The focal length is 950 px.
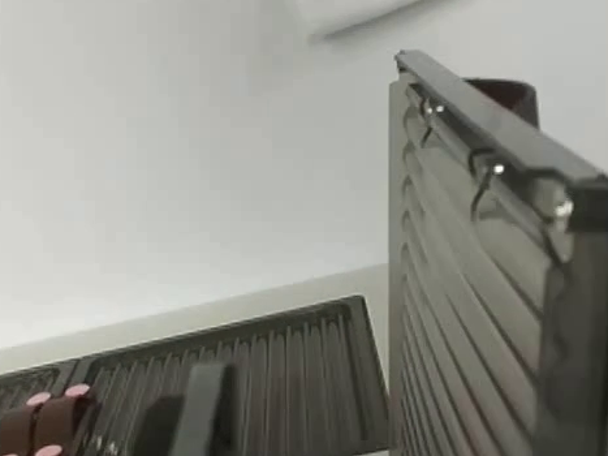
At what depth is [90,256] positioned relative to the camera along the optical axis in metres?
0.679

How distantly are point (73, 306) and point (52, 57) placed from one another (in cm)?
17.6

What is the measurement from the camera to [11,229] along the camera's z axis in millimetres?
674

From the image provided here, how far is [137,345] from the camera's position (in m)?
0.646

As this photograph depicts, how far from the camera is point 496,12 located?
636 millimetres

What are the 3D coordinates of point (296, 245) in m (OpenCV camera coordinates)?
(-0.006, 0.013, 0.678)

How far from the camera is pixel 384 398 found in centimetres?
47.9

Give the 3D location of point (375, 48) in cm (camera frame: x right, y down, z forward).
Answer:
(4.7, -11.8, 64.1)

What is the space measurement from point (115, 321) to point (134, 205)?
90 millimetres

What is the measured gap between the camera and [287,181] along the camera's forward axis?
0.665 m

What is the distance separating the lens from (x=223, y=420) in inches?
5.45

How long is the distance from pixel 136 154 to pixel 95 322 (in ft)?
0.425

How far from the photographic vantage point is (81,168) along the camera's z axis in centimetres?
66.2

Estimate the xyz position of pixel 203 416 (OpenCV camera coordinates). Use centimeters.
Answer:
(-1.5, 2.7, 13.7)

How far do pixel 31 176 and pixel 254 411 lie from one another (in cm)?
25.7

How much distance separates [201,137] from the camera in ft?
2.152

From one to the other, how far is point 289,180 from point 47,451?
25.1 cm

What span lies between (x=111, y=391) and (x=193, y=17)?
0.811 ft
